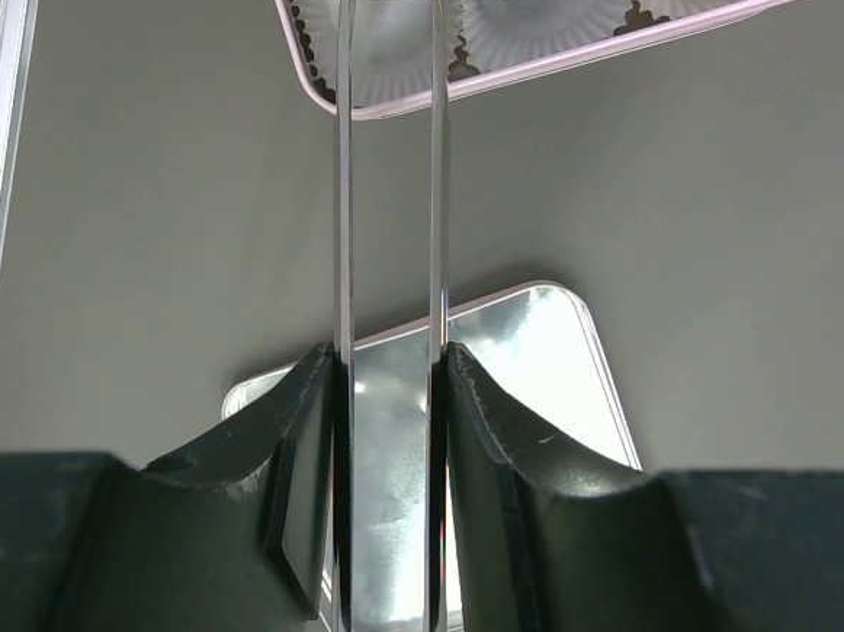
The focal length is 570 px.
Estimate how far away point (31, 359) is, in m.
0.307
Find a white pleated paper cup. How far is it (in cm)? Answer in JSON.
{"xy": [574, 10], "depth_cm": 20.4}
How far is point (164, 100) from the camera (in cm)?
25.7
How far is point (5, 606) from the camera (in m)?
0.031
